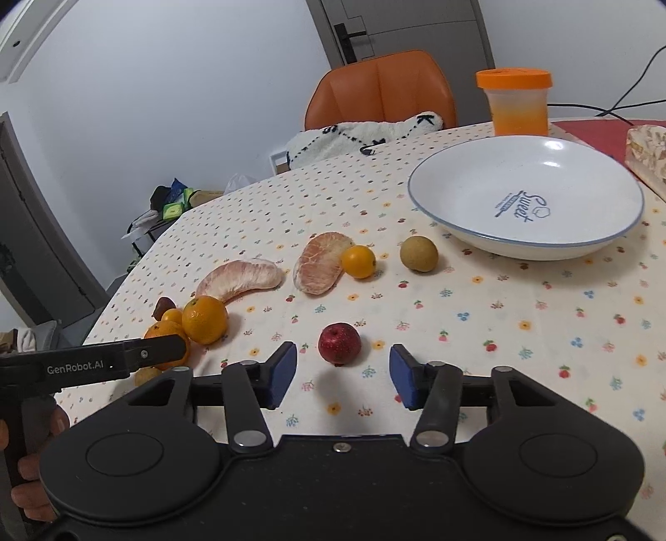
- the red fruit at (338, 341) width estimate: 24 millimetres
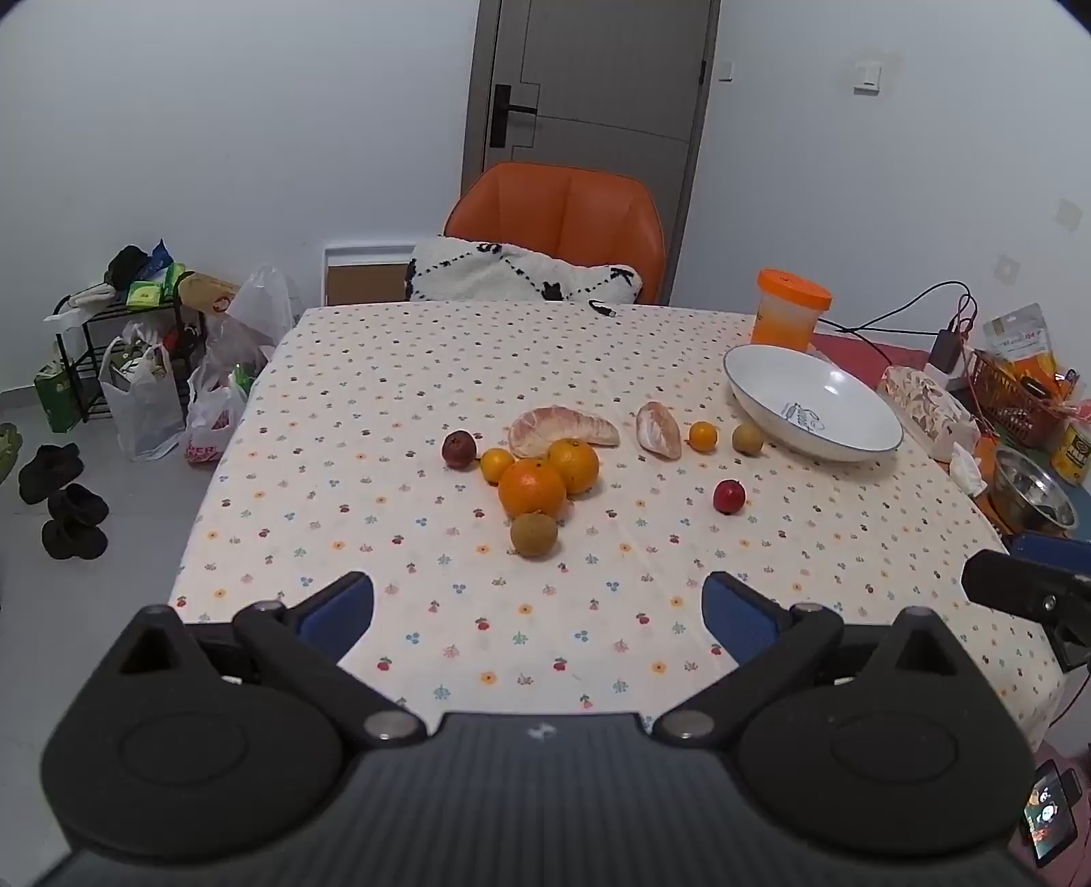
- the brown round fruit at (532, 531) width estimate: 27 millimetres
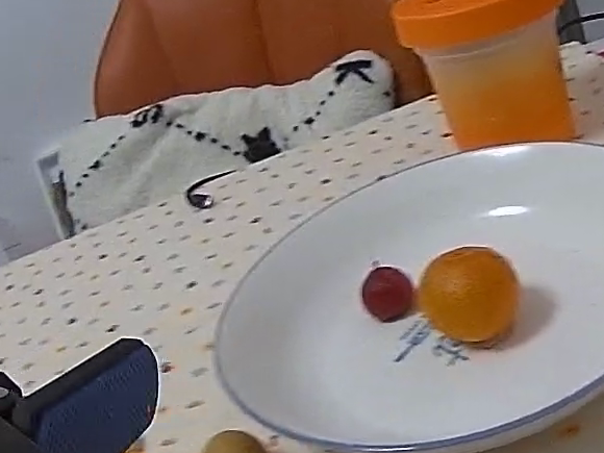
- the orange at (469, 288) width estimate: 40 millimetres
